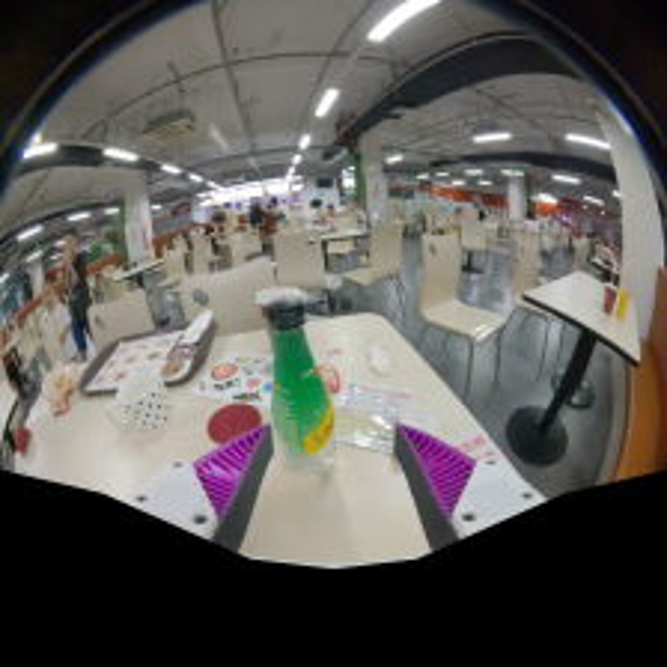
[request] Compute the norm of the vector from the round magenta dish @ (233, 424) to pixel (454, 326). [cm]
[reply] approximately 119.8cm
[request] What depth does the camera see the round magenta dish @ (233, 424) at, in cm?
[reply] approximately 37.7cm
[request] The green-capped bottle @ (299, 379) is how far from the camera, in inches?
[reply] approximately 7.7in
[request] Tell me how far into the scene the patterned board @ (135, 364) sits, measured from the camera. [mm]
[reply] approximately 499mm
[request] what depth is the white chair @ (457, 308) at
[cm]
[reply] approximately 146.6cm
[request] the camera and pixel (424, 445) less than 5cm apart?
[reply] no
